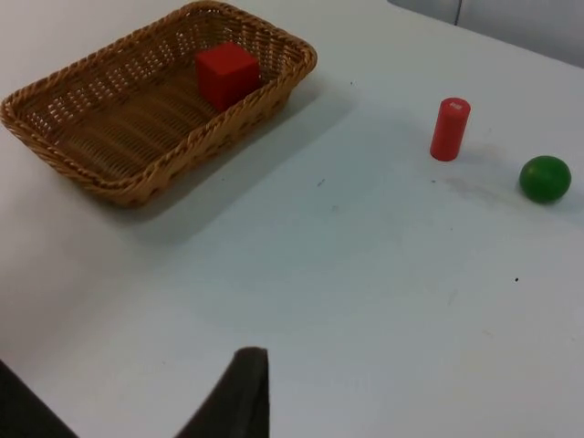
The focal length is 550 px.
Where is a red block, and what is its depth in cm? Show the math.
Pixel: (228, 72)
Opposite edges: (198, 86), (258, 65)
Size in the image = √((258 - 198)² + (86 - 65)²) = 64 px
True size ≈ 7.3 cm
Depth = focal length · true size / size in the image = 550 · 7.3 / 64 = 62.7 cm
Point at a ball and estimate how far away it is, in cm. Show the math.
Pixel: (546, 177)
Opposite edges: (545, 156), (545, 203)
Size in the image = 203 - 156 = 47 px
True size ≈ 4.3 cm
Depth = focal length · true size / size in the image = 550 · 4.3 / 47 = 50.3 cm
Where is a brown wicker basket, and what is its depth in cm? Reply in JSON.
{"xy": [120, 120], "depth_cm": 60.7}
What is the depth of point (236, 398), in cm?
9.3
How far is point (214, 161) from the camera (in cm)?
58.6
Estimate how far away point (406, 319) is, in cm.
45.5
